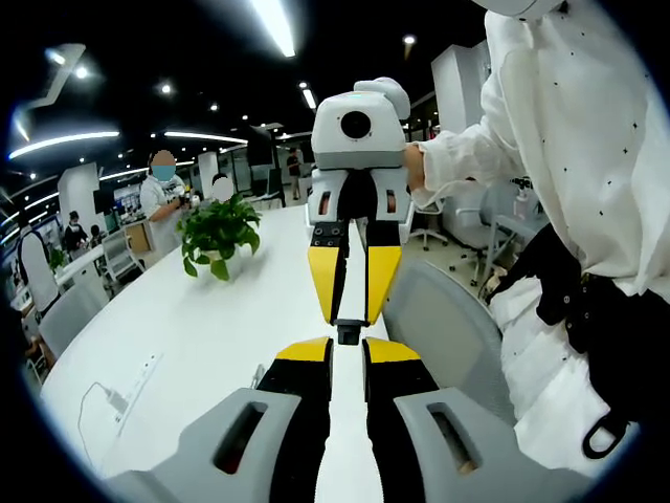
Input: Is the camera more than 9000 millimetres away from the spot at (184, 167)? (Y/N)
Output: N
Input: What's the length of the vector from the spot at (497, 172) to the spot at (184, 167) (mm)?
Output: 7223 millimetres
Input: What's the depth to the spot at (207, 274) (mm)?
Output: 801 millimetres
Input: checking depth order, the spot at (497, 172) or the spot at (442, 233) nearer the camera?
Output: the spot at (497, 172)
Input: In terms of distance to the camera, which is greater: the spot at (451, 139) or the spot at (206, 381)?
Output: the spot at (206, 381)
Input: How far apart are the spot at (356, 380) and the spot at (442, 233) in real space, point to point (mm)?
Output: 2696 millimetres
